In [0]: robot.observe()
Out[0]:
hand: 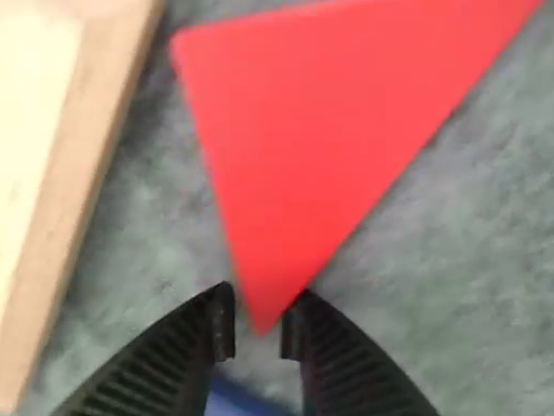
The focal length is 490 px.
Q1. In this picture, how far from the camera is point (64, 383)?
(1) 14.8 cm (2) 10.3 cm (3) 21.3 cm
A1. (1)

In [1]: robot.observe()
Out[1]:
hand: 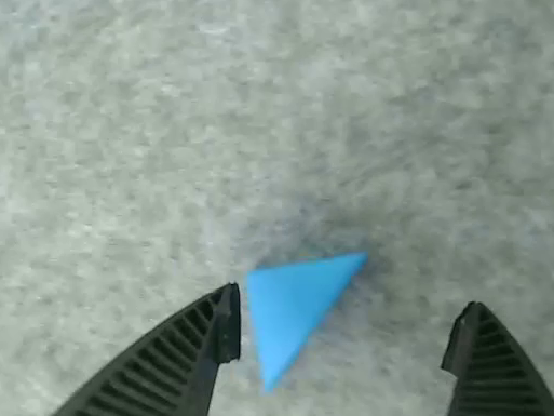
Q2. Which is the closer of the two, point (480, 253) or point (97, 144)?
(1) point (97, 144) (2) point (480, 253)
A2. (2)

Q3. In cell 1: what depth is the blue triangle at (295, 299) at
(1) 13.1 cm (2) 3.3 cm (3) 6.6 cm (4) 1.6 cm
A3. (1)

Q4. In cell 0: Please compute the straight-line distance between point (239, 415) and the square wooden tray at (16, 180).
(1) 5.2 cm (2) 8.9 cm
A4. (2)

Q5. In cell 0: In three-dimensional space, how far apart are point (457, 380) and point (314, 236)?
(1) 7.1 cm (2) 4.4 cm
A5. (1)

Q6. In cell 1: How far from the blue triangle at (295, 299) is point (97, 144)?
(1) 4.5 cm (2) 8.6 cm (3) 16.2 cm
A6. (2)

